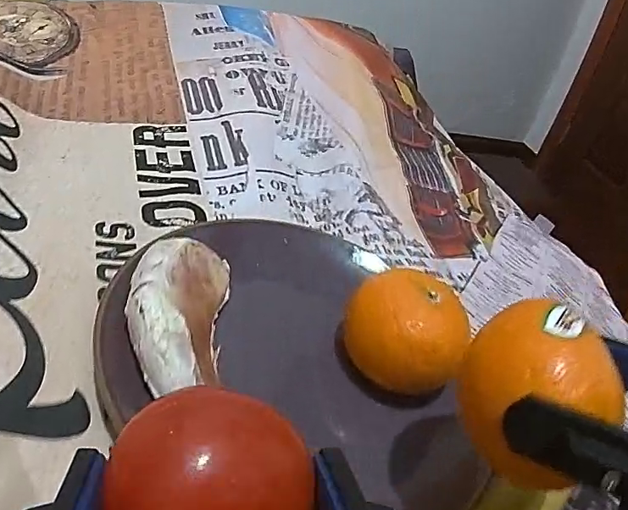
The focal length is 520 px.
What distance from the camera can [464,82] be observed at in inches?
71.96

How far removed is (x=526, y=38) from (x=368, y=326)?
198.5 cm

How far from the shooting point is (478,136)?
2.081 meters

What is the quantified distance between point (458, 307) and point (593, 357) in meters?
0.107

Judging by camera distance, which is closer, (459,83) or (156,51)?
(156,51)

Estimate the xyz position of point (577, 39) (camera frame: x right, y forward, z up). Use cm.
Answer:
(113.9, 186.5, 92.4)

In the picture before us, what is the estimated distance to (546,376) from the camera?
0.143m

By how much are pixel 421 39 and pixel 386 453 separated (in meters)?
1.638

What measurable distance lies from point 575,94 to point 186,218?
83.82 inches

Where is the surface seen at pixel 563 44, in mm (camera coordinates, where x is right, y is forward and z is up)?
(1085, 1910, 908)

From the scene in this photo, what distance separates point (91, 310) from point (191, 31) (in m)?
0.371

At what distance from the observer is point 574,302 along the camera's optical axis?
1.226 feet

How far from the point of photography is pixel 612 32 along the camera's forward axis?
171.3cm

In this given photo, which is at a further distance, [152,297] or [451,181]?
[451,181]

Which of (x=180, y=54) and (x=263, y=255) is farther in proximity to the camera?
(x=180, y=54)

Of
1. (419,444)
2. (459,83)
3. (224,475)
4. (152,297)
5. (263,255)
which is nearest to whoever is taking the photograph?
(224,475)

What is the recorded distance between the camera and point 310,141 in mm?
412

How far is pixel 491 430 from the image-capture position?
0.151 m

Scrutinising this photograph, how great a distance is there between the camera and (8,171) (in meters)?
0.282

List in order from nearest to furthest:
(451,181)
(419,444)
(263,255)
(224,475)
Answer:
(224,475) < (419,444) < (263,255) < (451,181)

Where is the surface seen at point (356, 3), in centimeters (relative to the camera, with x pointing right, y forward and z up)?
(15.2, 141.3, 74.0)

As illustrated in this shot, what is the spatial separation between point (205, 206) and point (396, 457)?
7.72 inches

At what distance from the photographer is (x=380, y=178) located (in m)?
0.400
